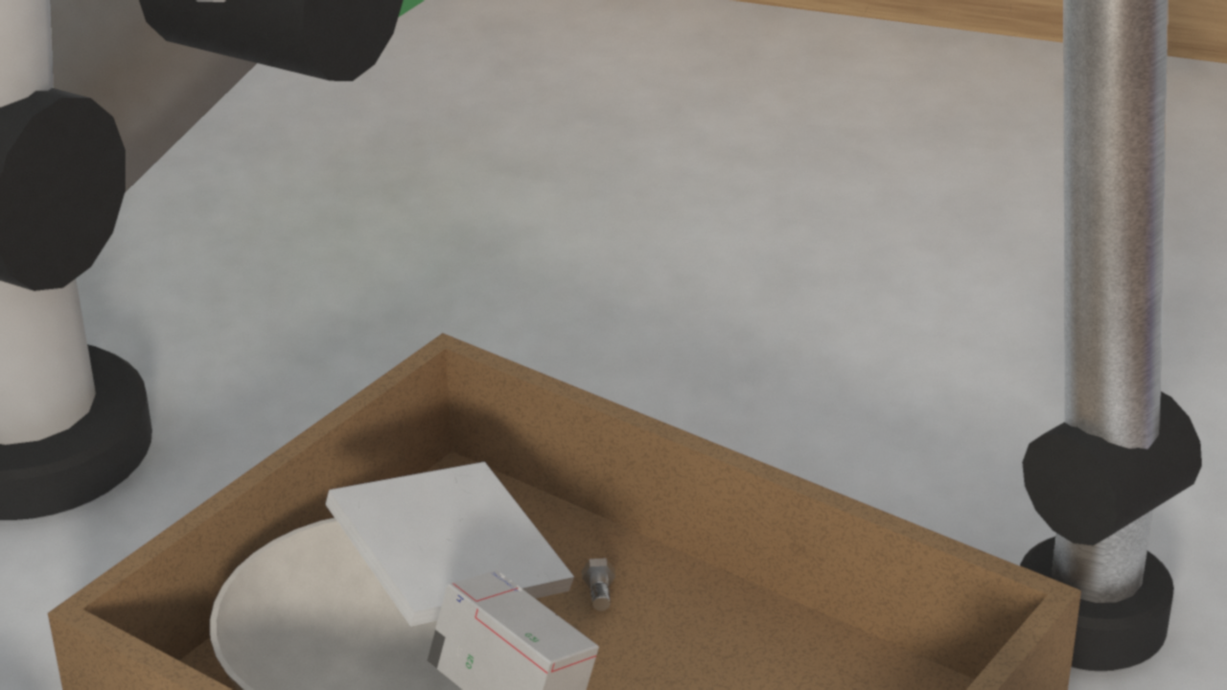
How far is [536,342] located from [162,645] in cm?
35.7

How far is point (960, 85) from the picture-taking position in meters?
1.698

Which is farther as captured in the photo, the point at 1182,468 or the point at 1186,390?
the point at 1186,390

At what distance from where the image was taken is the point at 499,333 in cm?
142.1

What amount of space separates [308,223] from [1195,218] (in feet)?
1.986

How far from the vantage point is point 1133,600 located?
1.144 metres

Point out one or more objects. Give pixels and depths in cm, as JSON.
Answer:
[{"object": "tile", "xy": [444, 537], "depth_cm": 112.3}]

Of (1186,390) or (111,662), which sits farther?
(1186,390)

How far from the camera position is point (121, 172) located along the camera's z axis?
1.235 metres

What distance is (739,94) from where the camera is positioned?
1690 millimetres

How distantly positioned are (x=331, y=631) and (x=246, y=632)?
51 mm

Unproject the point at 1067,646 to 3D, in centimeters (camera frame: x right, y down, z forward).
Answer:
(22.2, 14.8, 109.9)

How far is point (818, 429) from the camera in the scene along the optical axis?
1330 millimetres

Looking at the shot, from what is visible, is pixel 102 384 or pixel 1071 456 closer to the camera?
pixel 1071 456

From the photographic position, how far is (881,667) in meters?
1.151

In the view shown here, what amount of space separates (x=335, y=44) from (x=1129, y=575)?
0.524 metres

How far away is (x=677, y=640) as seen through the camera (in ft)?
3.840

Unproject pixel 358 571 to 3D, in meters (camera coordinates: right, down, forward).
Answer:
(-0.133, 0.119, 1.177)
